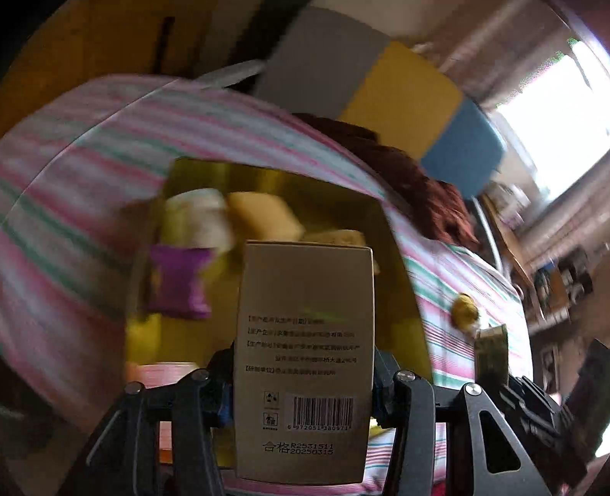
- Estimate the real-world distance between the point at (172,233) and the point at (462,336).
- about 18.8 in
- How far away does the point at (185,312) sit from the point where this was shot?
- about 6.8 in
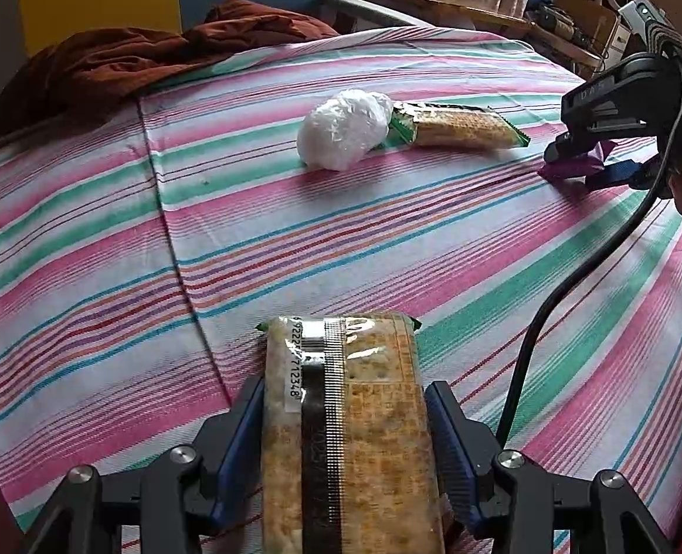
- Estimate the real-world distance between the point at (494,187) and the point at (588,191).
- about 4.0 in
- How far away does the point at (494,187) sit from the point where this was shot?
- about 8.6 in
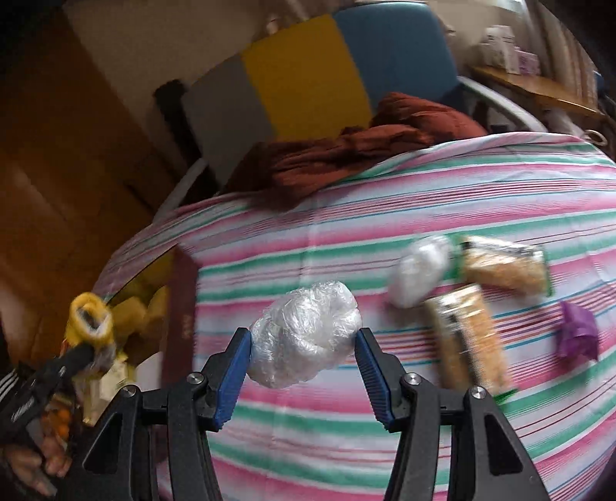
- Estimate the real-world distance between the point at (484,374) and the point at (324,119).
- about 34.7 in
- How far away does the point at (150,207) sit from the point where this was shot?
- about 45.1 in
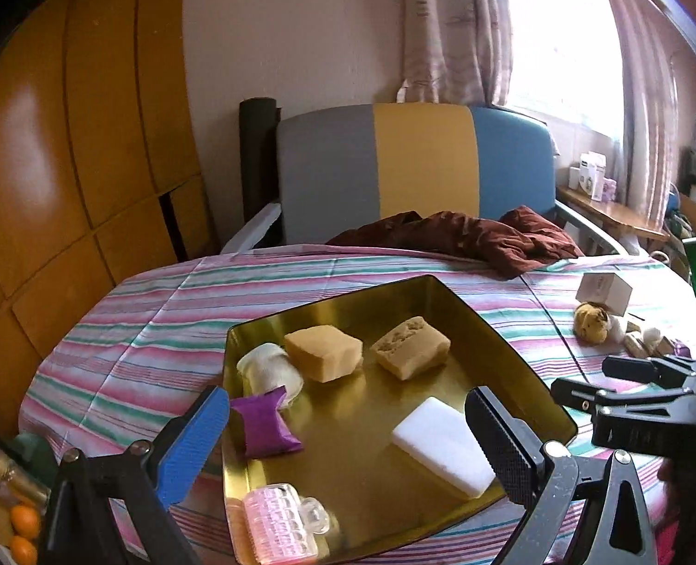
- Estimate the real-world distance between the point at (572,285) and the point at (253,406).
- about 22.3 in
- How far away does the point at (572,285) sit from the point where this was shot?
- about 16.6 in
